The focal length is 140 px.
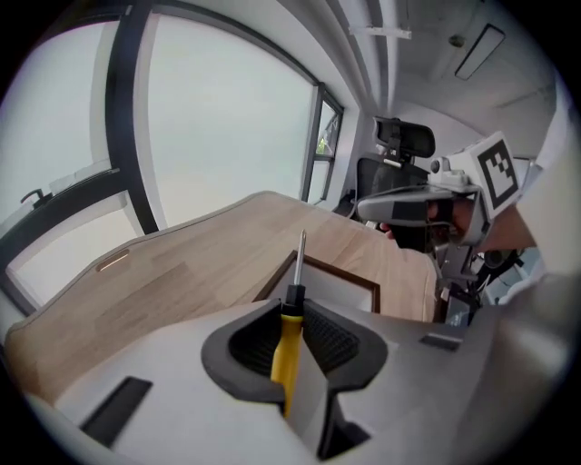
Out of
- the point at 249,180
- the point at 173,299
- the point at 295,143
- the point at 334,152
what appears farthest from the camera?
the point at 334,152

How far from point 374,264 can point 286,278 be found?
27.5 centimetres

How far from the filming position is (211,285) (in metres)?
0.223

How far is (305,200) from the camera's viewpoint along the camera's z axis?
6.180 feet

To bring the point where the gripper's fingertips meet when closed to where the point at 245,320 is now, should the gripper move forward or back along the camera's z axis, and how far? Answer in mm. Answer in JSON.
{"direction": "back", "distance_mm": 45}

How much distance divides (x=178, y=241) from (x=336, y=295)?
0.389 meters

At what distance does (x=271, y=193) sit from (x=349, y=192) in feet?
8.003

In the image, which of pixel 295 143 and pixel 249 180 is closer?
pixel 249 180

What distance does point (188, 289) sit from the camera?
0.207 m

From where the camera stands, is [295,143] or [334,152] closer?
[295,143]

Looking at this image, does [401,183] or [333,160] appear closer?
[401,183]

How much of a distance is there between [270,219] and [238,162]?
0.695 m

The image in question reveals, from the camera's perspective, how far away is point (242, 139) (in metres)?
0.818

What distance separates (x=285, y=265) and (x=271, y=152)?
1198 mm

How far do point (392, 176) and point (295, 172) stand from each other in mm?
1135

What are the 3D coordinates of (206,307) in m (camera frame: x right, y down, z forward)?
(-0.136, 0.123, 0.189)

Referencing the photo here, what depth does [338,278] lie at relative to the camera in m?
0.170

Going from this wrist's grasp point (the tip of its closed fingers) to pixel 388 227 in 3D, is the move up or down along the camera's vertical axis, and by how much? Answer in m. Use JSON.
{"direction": "up", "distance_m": 0.060}

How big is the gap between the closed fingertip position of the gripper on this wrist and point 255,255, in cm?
21.1

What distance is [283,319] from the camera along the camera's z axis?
97mm

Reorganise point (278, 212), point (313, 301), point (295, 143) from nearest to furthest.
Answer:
point (313, 301), point (278, 212), point (295, 143)

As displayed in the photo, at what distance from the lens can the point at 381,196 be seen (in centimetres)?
13.3

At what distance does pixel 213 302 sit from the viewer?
0.648 feet

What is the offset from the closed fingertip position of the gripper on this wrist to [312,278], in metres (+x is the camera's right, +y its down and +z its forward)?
(0.025, 0.012, 0.078)

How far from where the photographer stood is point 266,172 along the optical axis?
1.157 metres

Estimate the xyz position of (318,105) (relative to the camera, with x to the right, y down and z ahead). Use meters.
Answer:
(0.329, -1.452, 1.221)

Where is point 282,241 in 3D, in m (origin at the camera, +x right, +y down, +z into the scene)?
(-0.018, 0.023, 0.359)
